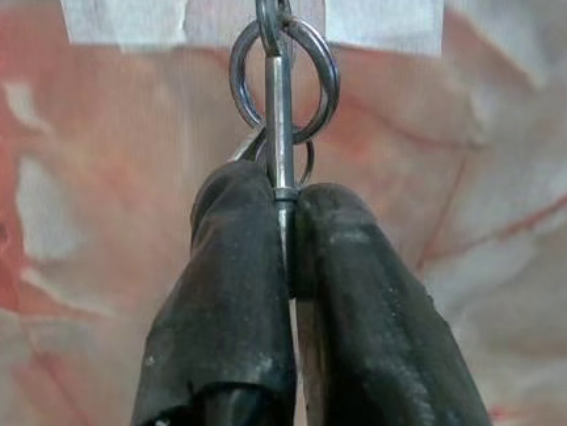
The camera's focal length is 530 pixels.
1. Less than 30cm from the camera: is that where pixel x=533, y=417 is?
Yes
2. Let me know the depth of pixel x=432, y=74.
15.0cm
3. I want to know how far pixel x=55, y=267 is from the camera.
16.7cm
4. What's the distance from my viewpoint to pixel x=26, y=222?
15.9cm
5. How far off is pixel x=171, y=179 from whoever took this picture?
15.9cm
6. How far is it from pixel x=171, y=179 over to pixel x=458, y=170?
8.7cm
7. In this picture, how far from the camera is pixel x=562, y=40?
15.1cm
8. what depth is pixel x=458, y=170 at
16.4cm
